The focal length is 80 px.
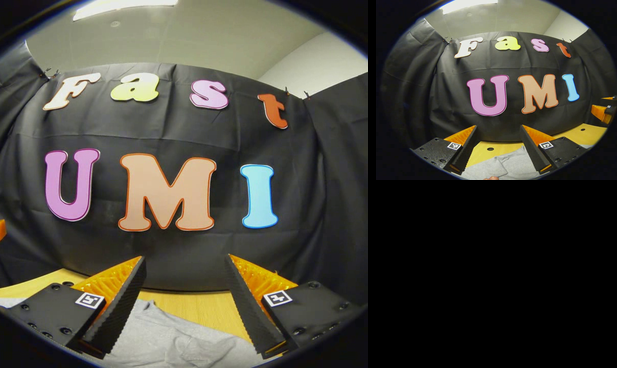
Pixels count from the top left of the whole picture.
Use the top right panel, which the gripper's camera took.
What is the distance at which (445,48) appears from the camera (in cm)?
67.8

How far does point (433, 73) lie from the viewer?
57.5 centimetres

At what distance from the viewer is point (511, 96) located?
545 mm

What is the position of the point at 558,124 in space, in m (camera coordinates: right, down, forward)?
(0.507, 0.330, 0.456)

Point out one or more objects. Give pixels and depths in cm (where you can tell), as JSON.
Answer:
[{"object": "yellow wooden table", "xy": [584, 133]}, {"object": "black cloth wall", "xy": [451, 82], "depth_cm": 60.0}, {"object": "grey garment", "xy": [504, 165]}, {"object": "pale room wall", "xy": [514, 17]}]

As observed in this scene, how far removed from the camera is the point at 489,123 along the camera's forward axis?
0.549 m

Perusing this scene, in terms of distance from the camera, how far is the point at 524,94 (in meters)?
0.535

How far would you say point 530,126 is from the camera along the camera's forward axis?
523 millimetres

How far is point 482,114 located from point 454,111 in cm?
24.1

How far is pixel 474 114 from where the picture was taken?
56.1 cm

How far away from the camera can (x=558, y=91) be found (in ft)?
1.682

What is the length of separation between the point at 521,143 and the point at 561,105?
0.467 metres

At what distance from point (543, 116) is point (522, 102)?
0.763 ft

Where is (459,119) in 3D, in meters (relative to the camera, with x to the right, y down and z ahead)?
(-0.300, 0.267, 0.561)

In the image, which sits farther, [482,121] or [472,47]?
[472,47]

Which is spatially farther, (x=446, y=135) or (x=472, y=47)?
(x=472, y=47)

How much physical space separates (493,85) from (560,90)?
0.555 metres
